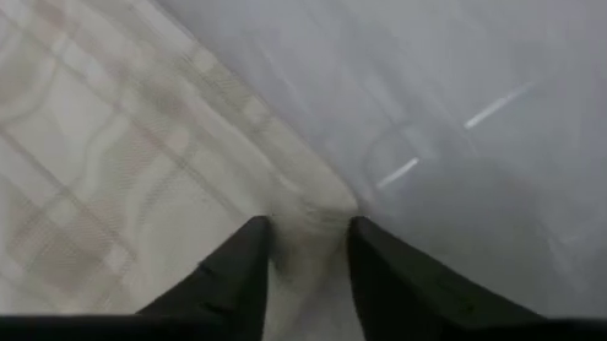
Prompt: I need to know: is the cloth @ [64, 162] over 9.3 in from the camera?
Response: No

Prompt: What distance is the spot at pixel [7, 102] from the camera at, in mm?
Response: Roughly 145 mm

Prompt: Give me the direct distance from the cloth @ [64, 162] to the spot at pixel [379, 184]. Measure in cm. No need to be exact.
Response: Roughly 11 cm

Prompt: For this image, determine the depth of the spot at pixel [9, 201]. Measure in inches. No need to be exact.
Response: Roughly 5 in

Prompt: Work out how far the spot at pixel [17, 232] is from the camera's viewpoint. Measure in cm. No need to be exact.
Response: Roughly 13 cm

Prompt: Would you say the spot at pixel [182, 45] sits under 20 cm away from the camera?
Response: Yes

